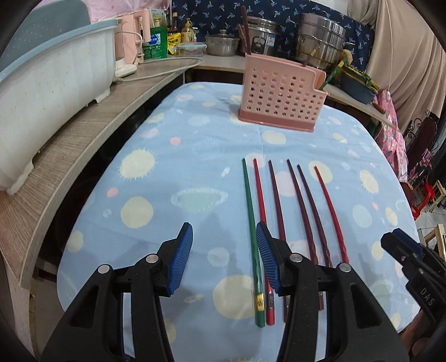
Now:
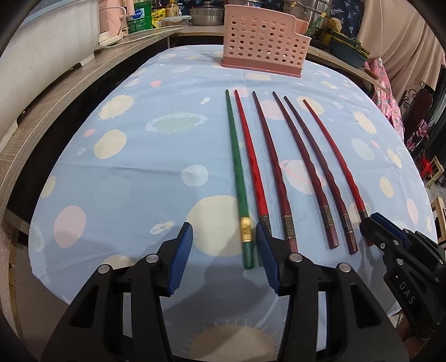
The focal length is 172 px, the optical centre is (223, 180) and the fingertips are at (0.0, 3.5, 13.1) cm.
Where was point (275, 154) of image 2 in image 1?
[284, 236]
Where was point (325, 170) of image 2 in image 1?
[324, 247]
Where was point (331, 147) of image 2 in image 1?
[333, 221]
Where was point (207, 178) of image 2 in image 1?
[229, 260]
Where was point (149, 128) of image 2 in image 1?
[174, 201]
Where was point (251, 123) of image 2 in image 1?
[266, 201]
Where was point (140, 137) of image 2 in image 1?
[166, 212]
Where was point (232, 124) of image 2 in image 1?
[250, 203]
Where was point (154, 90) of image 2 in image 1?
[174, 150]
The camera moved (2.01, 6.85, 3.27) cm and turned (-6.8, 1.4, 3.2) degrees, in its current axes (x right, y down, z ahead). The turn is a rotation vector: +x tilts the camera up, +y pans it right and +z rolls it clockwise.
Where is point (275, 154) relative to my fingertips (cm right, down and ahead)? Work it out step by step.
Match in image 1: (284, 236)
Lens distortion: too large to triangulate
Estimated depth ~ 16.9 cm
Right of the camera ~ 5.3 cm
Down from the camera ~ -2.7 cm
Offset = (right, down, depth) - fingertips = (5.3, -2.7, 16.9) - (0.0, 3.5, 13.1) = (5.3, -6.2, 3.8) cm
Between the fingers? no
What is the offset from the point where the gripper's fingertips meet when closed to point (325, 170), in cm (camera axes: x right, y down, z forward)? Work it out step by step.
Match in image 1: (324, 247)
Lens distortion: too large to triangulate
Estimated depth ~ 16.3 cm
Right of the camera ~ 11.1 cm
Down from the camera ~ -1.1 cm
Offset = (right, down, depth) - fingertips = (11.1, -1.1, 16.3) - (0.0, 3.5, 13.1) = (11.1, -4.6, 3.2) cm
Between the fingers? no
